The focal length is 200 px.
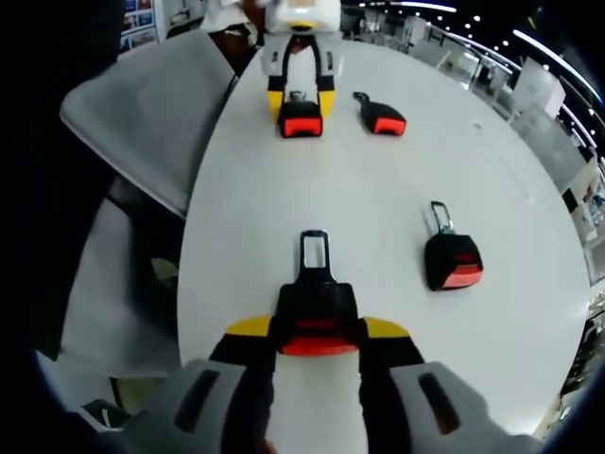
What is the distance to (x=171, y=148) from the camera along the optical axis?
0.179 m

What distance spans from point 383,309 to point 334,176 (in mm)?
132

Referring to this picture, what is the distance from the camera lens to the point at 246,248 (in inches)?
6.07

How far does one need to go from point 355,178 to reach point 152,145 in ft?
0.718

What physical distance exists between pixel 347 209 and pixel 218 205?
11.9 centimetres

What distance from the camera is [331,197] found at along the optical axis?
0.181m

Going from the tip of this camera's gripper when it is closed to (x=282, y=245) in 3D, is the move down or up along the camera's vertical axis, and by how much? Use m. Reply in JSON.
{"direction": "up", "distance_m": 0.051}

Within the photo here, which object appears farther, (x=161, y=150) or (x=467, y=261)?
(x=161, y=150)

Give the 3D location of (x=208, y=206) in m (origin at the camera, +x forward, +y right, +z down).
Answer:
(0.173, -0.095, -0.023)

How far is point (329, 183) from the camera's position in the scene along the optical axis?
7.44 inches

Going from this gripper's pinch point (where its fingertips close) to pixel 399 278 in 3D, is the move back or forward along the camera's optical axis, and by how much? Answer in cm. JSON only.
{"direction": "forward", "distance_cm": 2.0}

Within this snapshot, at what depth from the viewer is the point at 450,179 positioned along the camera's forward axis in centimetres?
20.8

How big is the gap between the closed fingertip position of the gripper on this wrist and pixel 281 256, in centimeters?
5.6

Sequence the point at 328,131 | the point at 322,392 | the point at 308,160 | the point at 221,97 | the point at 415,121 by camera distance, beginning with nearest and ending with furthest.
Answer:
the point at 322,392 → the point at 308,160 → the point at 328,131 → the point at 415,121 → the point at 221,97

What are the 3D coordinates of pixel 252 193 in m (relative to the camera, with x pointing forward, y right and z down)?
(0.181, -0.053, -0.036)

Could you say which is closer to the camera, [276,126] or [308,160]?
[308,160]

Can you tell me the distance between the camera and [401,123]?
0.716 feet

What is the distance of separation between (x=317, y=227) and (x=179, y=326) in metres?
0.141

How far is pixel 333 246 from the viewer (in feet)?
0.517

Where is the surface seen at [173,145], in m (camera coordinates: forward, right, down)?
(0.184, -0.162, -0.103)

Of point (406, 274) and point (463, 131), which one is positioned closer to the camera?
point (406, 274)

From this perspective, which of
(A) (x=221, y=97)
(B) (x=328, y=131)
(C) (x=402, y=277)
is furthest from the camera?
(A) (x=221, y=97)

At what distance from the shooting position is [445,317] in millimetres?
128

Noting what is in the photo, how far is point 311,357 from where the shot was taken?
117 millimetres

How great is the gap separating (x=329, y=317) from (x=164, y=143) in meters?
0.239

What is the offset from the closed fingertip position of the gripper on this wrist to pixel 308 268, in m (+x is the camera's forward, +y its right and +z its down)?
(0.014, -0.004, -0.036)
